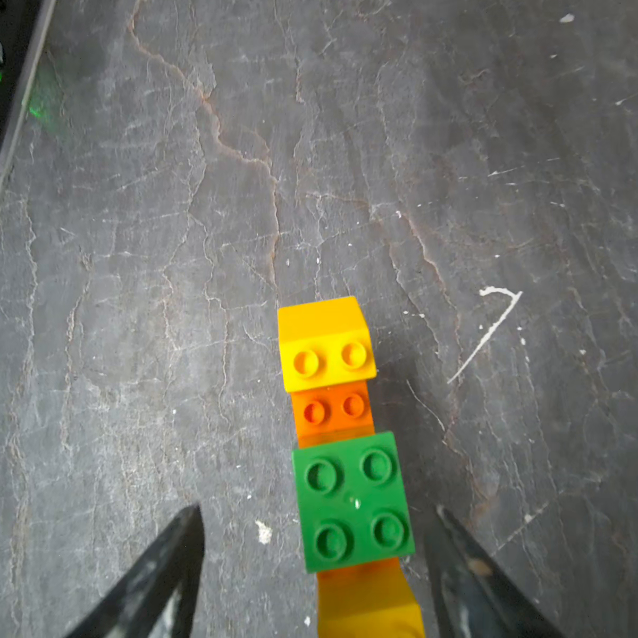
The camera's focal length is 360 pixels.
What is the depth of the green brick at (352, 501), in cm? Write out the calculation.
True size ≈ 3.1 cm
Edges: (299, 512), (404, 492)
Size in pixels = √((404 - 299)² + (512 - 492)²) = 107 px
Depth = focal length × true size / size in pixels = 360 × 3.1 / 107 = 10.4 cm
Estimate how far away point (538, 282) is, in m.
0.215
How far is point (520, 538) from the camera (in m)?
0.187
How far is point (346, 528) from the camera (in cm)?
10.2
